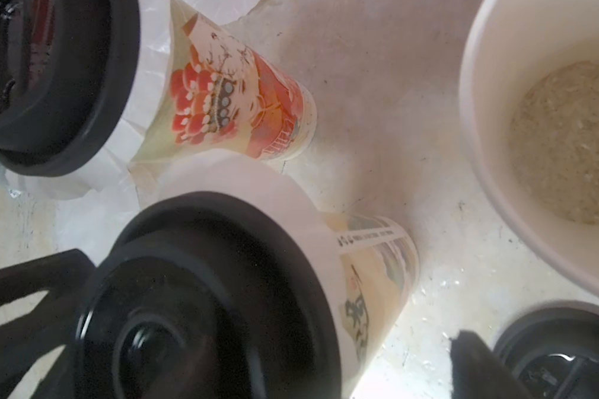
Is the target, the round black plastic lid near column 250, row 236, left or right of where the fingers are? I'm going with left.
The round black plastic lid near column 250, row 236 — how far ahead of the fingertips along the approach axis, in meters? Approximately 0.020 m.
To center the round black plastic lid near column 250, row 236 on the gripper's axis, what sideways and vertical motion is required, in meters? The gripper should go 0.021 m to the left and 0.021 m up.
